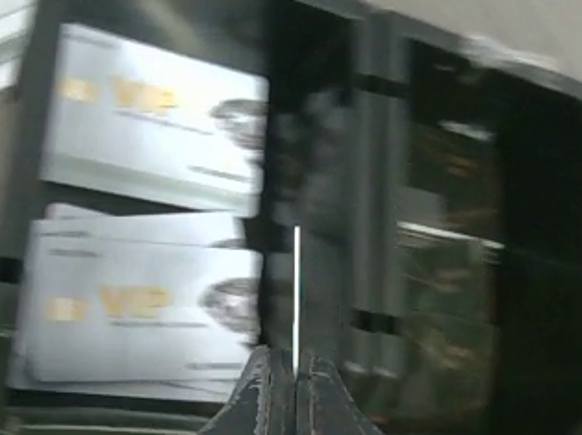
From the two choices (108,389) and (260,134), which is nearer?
(108,389)

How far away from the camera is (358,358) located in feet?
0.764

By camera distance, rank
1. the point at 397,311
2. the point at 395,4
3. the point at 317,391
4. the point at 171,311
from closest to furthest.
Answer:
the point at 317,391
the point at 397,311
the point at 171,311
the point at 395,4

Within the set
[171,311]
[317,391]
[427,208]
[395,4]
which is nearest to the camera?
[317,391]

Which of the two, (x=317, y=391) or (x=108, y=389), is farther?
(x=108, y=389)

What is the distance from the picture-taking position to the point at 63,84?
0.901 ft

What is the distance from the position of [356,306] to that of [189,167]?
94 millimetres

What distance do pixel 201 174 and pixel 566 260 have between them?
16.1 cm

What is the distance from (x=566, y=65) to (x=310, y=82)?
0.218m

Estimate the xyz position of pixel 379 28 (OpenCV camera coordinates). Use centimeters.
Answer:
(3.2, -6.9, 27.3)

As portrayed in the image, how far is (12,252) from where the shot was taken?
195 mm

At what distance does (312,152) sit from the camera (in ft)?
0.942

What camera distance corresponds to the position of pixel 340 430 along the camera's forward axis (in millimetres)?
95

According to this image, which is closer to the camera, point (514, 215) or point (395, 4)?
point (514, 215)

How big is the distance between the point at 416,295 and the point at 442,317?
0.017 meters

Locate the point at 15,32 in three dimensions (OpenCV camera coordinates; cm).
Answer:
(-11.0, -7.3, 29.9)

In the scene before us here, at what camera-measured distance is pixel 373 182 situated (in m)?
0.255

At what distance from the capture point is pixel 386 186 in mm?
256

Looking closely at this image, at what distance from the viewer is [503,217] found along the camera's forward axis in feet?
1.152

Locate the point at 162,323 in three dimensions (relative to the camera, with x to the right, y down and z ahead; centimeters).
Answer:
(-4.8, 4.0, 27.4)

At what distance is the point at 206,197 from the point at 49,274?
67 millimetres

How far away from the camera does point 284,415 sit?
10.3 centimetres
